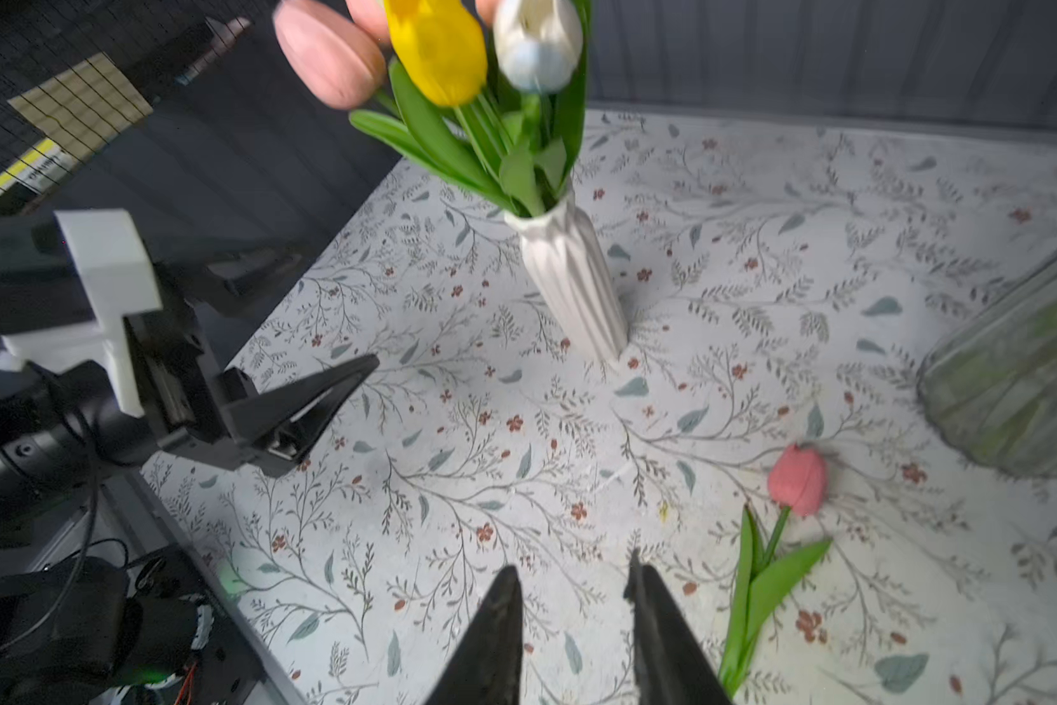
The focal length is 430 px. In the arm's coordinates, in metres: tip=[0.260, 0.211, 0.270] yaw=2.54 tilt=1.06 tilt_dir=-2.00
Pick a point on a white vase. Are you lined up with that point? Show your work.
White vase: at (559, 246)
Spot straight below the gripper: (686, 628)
Offset right in the image ~ -0.049 m
Offset up in the image ~ 0.209 m
Image right, in the arm's axes = (cos(yaw), sin(yaw)) = (cos(2.54), sin(2.54)) = (-0.824, 0.566)
Image up, in the arm's axes = (-sin(yaw), cos(yaw)) = (-0.566, -0.824)
Move = offset right * image right + offset up * image up = -0.049 * (-0.824, 0.566) + 0.209 * (-0.566, -0.824) = (-0.078, -0.200) m
New position = tip + move = (0.260, 0.211) + (-0.078, -0.200) = (0.182, 0.011) m
Length of the move = sqrt((-0.078)**2 + (-0.200)**2) = 0.215 m
Lined up (within 0.02 m)? 0.215 >= 0.02, so no
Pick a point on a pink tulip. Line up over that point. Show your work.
Pink tulip: at (335, 58)
Spot straight below the gripper: (686, 628)
Offset right in the image ~ -0.103 m
Offset up in the image ~ 0.191 m
Image right, in the arm's axes = (cos(yaw), sin(yaw)) = (cos(2.54), sin(2.54)) = (-0.824, 0.566)
Image up, in the arm's axes = (-sin(yaw), cos(yaw)) = (-0.566, -0.824)
Move = offset right * image right + offset up * image up = -0.103 * (-0.824, 0.566) + 0.191 * (-0.566, -0.824) = (-0.023, -0.216) m
New position = tip + move = (0.260, 0.211) + (-0.023, -0.216) = (0.237, -0.005) m
Length of the move = sqrt((-0.023)**2 + (-0.216)**2) = 0.217 m
Already lined up (within 0.02 m)? 0.217 >= 0.02, so no
